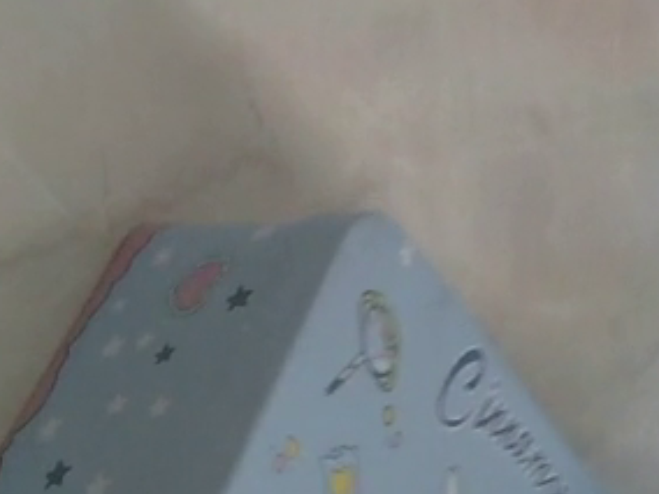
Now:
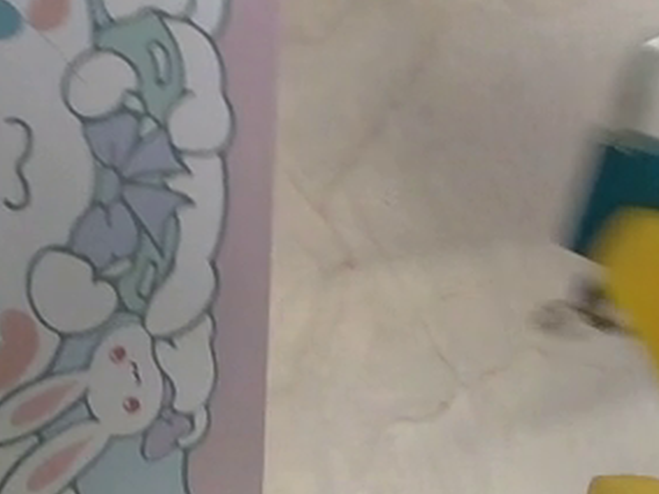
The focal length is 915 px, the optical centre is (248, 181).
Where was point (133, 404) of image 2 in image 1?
out of view
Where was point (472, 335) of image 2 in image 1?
out of view
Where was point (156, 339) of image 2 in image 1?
out of view
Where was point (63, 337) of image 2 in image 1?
out of view
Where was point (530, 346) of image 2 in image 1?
out of view
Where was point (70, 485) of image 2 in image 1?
out of view
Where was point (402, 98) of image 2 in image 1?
out of view
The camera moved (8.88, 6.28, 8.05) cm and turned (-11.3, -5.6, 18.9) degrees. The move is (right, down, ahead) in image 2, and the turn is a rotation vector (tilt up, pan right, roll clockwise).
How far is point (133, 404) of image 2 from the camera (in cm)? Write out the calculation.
In image 1: out of view, so can't triangulate
Depth: about 11.5 cm
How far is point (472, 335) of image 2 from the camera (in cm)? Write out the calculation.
In image 1: out of view, so can't triangulate
Depth: about 27.4 cm
